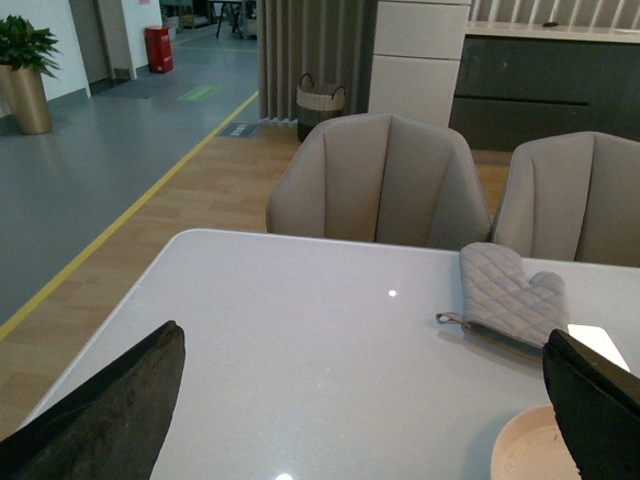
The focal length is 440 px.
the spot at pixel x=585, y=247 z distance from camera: 94.9 centimetres
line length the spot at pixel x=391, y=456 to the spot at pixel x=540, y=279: 40.1 centimetres
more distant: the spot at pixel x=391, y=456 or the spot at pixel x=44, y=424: the spot at pixel x=391, y=456
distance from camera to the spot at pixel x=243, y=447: 45.5 centimetres
